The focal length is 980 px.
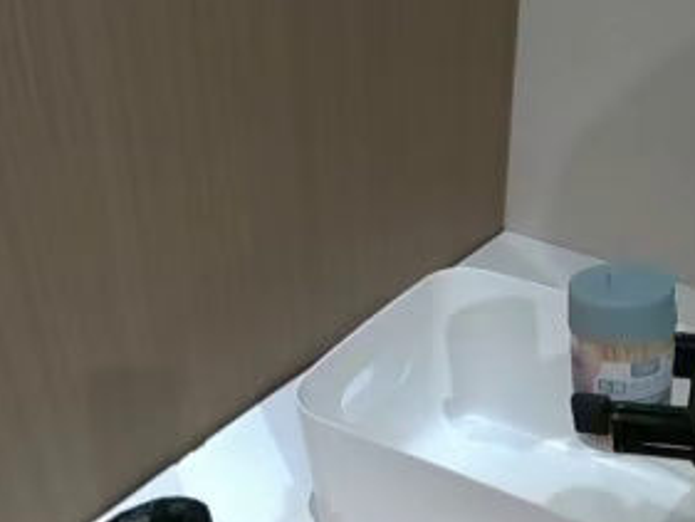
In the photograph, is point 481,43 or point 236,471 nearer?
point 236,471

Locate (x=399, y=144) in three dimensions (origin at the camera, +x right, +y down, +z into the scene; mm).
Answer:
(42, -90, 783)

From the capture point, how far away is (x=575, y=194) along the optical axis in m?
0.92

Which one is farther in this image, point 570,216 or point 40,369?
point 570,216

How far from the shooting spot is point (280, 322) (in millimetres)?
726

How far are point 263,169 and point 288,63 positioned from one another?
0.07 meters

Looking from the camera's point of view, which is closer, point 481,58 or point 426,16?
point 426,16

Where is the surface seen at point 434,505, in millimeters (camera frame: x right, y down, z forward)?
(46, 129, 502)

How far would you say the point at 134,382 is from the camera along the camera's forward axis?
62.2cm

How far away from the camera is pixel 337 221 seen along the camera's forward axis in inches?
29.43

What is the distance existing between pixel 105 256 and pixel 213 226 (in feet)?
0.28

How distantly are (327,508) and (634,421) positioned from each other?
8.24 inches

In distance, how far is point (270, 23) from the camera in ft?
2.08

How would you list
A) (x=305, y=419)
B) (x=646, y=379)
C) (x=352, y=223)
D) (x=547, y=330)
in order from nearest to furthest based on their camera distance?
(x=646, y=379) → (x=305, y=419) → (x=547, y=330) → (x=352, y=223)

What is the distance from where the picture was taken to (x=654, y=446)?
425mm

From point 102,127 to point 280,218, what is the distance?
172mm

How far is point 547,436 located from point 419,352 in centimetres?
11.3

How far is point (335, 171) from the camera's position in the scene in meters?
0.73

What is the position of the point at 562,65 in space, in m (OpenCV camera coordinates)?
(0.191, -0.171, 0.877)

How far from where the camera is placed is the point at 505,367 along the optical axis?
0.68 metres

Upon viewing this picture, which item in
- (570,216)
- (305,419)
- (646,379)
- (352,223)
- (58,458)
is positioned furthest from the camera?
(570,216)

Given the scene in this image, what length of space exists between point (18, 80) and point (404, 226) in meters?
0.39

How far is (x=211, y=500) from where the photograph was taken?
2.113 ft
